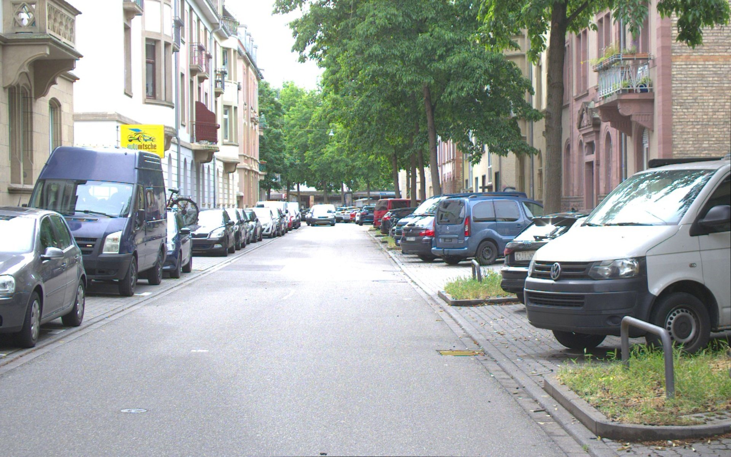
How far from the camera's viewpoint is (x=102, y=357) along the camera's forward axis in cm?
1310

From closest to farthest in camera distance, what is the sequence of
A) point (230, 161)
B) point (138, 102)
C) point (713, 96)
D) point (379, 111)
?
point (713, 96) → point (138, 102) → point (379, 111) → point (230, 161)

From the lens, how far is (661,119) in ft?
113

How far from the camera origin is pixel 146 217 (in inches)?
916

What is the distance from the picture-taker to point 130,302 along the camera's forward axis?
20.5 meters

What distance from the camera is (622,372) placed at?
35.4 ft

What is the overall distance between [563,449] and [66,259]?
769 cm

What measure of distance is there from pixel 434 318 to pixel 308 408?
8366 mm

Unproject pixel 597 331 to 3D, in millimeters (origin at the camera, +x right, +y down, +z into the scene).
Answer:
(2215, 1016, 12353)

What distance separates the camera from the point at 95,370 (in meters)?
12.1

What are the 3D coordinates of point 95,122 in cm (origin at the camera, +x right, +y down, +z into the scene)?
(-802, -301, 3909)

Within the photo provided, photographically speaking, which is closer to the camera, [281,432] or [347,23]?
[281,432]

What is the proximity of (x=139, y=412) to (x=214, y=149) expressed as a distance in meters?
50.5

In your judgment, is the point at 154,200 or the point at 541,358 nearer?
the point at 541,358

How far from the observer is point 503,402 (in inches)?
410

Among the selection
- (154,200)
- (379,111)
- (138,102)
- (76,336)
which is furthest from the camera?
(379,111)

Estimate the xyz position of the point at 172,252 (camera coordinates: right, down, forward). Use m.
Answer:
(-3.76, 0.56, 25.74)

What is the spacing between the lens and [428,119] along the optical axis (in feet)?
191

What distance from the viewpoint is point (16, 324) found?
43.7 feet

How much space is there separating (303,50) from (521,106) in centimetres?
839

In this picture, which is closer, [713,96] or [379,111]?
[713,96]

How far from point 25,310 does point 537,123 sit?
45.2 m

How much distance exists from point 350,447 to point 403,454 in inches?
15.2
